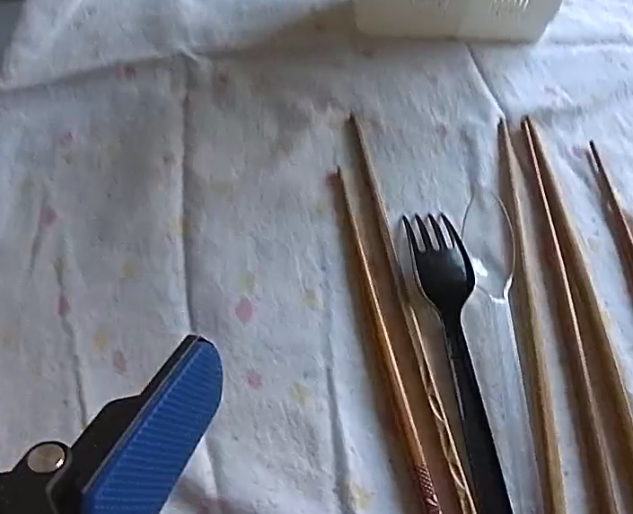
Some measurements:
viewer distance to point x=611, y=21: 13.9 inches
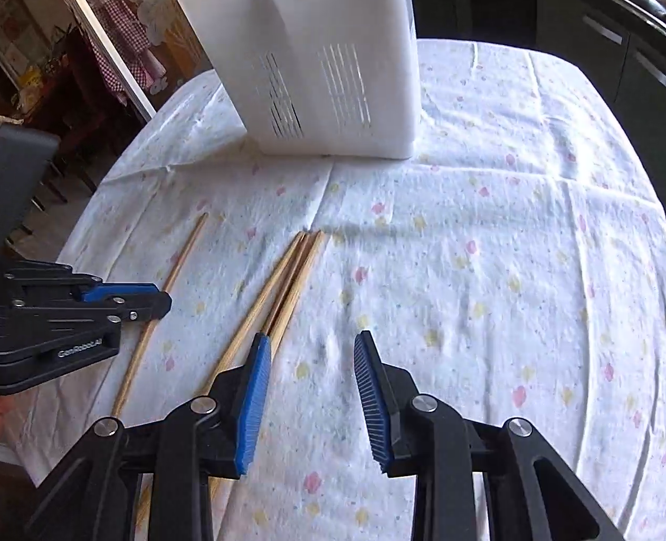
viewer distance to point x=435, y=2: 47.4 inches
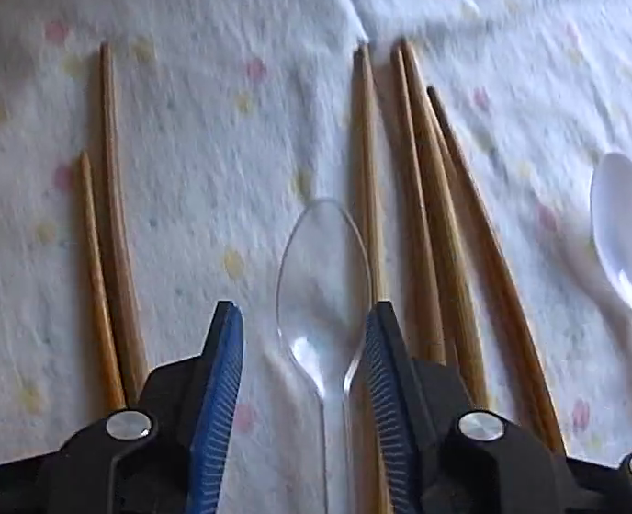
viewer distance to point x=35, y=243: 5.8 inches
